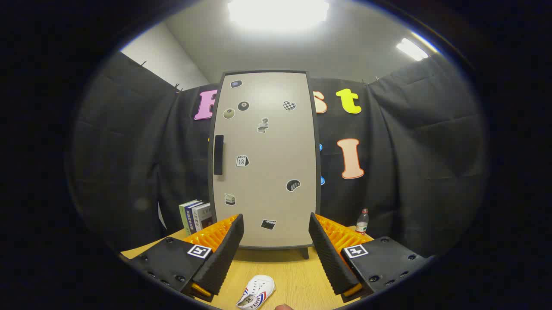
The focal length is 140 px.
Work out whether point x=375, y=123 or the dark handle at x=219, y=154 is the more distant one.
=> Point x=375, y=123.
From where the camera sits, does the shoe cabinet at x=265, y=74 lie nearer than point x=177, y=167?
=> Yes.
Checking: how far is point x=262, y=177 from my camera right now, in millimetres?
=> 462 mm.
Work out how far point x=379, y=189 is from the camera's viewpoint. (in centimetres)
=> 76.1 cm.
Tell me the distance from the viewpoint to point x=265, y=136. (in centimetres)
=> 47.3 cm.
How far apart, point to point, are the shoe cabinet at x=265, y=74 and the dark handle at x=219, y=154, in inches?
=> 16.9 in.
